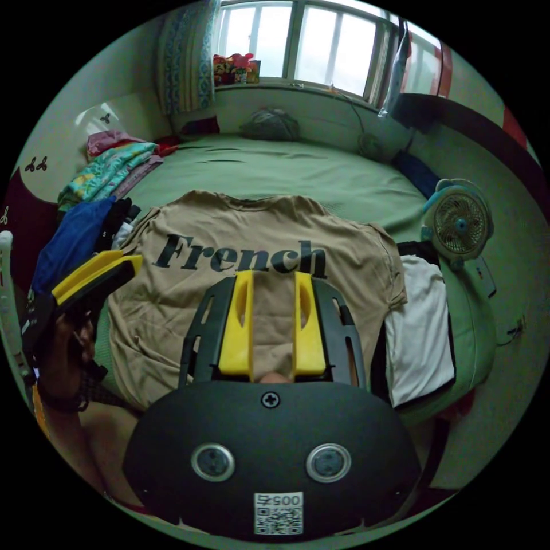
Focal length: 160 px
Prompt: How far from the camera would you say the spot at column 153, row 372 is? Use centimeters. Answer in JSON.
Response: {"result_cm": 20.3}

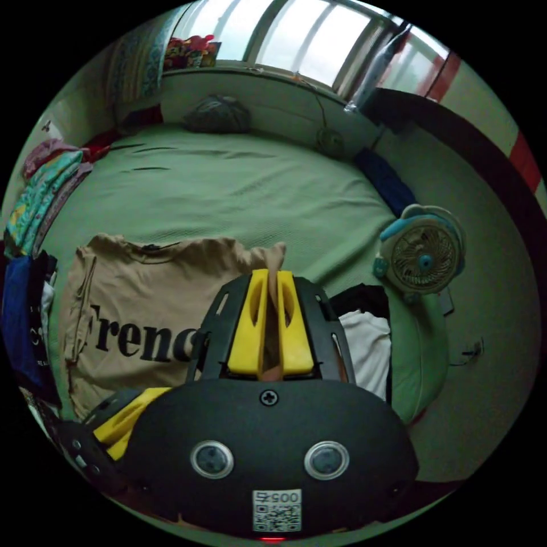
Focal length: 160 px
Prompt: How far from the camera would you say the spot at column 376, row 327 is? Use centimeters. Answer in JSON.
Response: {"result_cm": 31.2}

